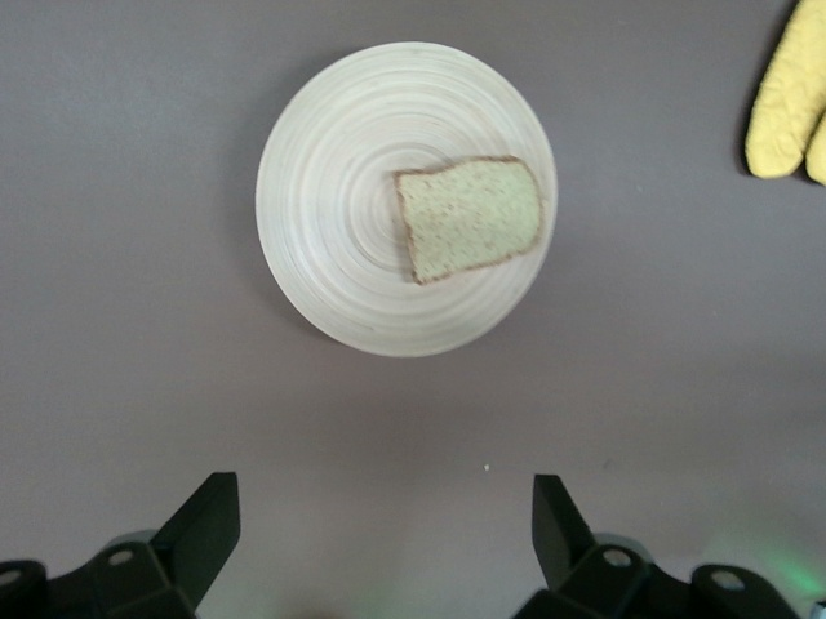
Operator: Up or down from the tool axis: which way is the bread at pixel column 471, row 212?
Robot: up
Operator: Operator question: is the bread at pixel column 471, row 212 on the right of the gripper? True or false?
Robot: true
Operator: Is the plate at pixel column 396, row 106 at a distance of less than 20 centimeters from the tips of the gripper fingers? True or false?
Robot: false
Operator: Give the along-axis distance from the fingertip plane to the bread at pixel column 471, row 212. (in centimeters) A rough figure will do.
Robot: 36 centimeters
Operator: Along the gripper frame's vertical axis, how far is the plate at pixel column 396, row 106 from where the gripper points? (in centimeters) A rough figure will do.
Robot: up: 23 centimeters
